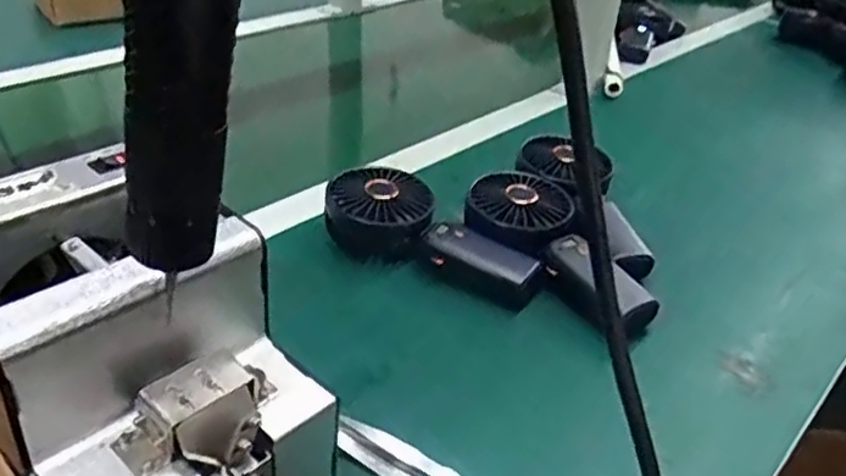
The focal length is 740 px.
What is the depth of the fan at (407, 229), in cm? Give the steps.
Opposite edges: (324, 196), (542, 268)
True span ~ 18.0 cm
Span in pixels = sqrt((542 - 324)**2 + (268 - 196)**2) = 230 px
Depth = focal length * true span / span in pixels = 740 * 18.0 / 230 = 57.9 cm
